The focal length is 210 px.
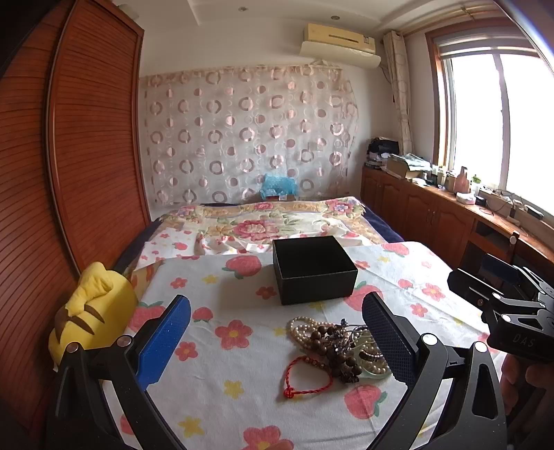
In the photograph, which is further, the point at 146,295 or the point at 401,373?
the point at 146,295

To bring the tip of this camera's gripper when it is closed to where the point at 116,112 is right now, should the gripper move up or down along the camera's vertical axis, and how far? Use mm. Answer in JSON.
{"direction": "up", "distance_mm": 683}

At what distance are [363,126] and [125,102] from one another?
2259mm

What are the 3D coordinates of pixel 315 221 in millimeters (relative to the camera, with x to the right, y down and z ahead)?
(250, -87, 1342)

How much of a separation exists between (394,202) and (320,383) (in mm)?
1936

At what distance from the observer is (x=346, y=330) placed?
0.257 meters

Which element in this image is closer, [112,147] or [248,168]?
[112,147]

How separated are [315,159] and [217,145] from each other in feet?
3.386

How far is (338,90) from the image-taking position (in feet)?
5.958

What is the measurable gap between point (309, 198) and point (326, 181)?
0.270 meters

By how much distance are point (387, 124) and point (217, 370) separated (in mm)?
2724

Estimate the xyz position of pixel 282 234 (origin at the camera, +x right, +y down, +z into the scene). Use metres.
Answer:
(0.030, -0.006, 1.189)

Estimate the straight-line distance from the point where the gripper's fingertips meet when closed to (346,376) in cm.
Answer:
16.9

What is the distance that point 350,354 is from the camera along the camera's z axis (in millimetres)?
225

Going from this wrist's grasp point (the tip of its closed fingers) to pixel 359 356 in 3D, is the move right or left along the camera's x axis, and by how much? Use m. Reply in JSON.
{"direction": "right", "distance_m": 0.106}

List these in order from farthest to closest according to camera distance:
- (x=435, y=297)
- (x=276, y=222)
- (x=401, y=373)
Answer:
1. (x=276, y=222)
2. (x=435, y=297)
3. (x=401, y=373)

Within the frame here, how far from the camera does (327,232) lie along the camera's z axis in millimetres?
1067

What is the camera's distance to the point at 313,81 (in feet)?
5.773

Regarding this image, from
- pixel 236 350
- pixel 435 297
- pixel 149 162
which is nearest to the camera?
pixel 236 350

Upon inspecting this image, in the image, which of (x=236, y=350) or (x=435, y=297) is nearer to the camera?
(x=236, y=350)

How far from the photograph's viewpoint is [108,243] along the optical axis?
0.784 meters

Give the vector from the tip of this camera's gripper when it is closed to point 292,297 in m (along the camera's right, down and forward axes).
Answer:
(0.025, 0.064, 0.200)

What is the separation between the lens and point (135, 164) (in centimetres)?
104.0

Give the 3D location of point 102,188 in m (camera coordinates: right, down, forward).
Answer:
(-0.820, -0.219, 0.736)

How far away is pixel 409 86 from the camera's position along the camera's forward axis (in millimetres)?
1516

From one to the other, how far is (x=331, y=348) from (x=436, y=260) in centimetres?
39.4

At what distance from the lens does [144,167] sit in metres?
1.895
